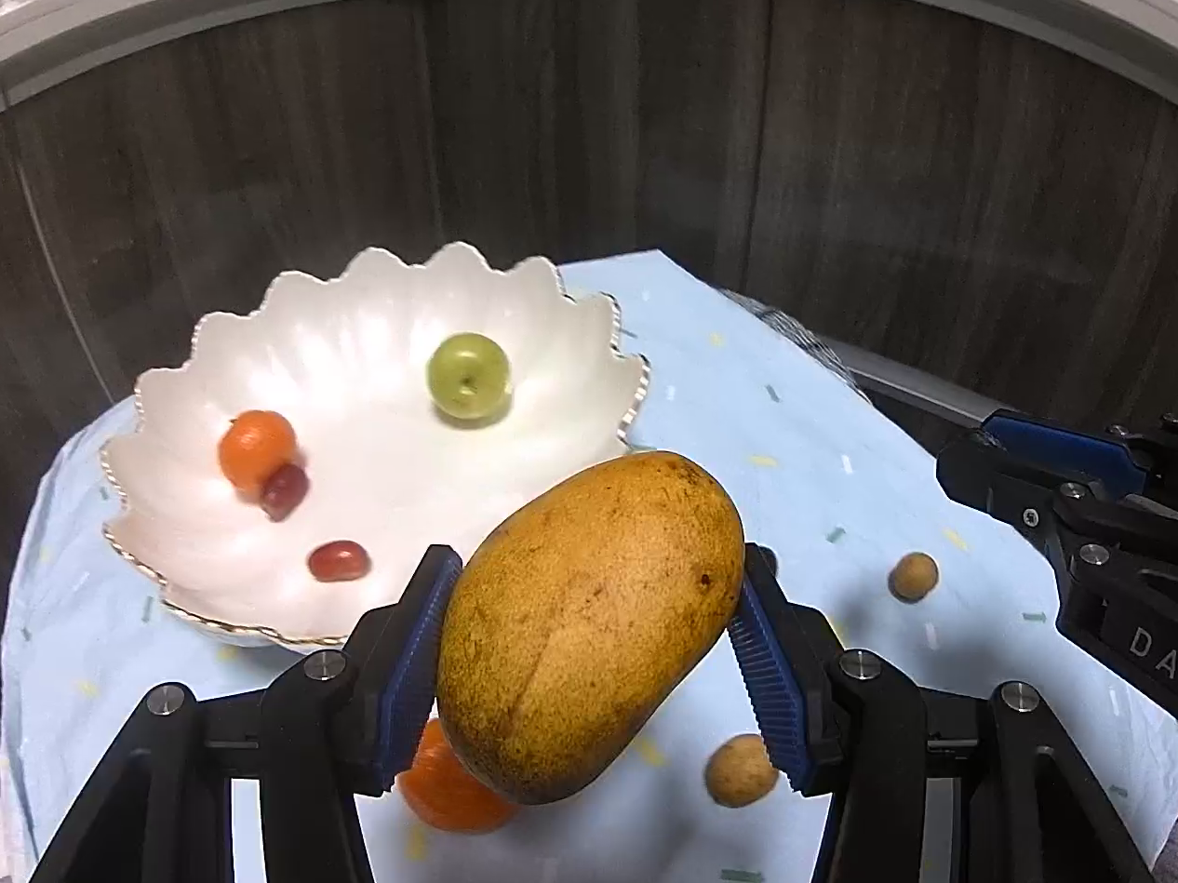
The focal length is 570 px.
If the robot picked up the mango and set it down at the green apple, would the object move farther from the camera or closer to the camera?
farther

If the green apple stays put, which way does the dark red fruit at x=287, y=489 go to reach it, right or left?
right

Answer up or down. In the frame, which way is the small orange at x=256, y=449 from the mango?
up

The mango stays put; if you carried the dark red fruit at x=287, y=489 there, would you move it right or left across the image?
right

